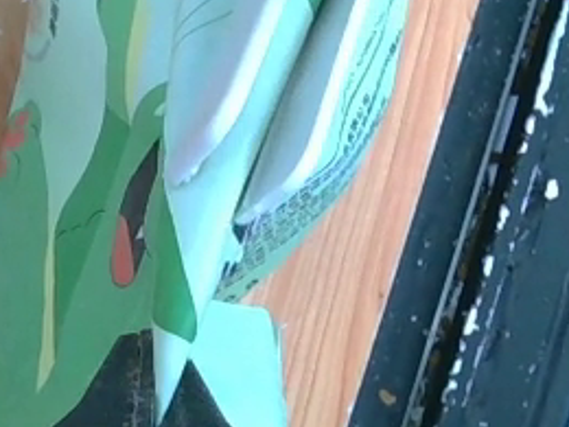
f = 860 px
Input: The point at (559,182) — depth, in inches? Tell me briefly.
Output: Approximately 14.3 in.
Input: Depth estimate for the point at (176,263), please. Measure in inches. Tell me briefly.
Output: I'd estimate 4.5 in.
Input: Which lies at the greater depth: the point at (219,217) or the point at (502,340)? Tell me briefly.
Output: The point at (502,340) is the farther one.
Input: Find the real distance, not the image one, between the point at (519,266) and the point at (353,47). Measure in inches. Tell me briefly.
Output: About 9.7 in apart.
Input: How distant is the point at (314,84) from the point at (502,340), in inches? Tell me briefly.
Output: Estimated: 10.0 in.
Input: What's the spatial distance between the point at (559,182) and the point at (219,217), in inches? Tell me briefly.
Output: About 10.8 in apart.
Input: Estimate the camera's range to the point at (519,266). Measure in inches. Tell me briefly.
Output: It's about 14.1 in away.
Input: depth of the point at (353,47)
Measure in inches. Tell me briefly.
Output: Its depth is about 5.1 in.
